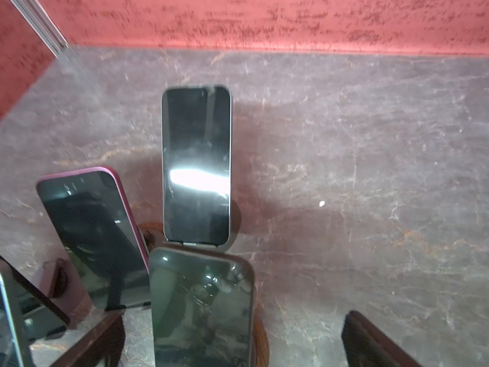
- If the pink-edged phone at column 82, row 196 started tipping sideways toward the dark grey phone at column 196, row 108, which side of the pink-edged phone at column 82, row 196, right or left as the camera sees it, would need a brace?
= right
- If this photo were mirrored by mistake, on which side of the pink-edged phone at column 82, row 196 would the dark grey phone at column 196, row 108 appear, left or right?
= left
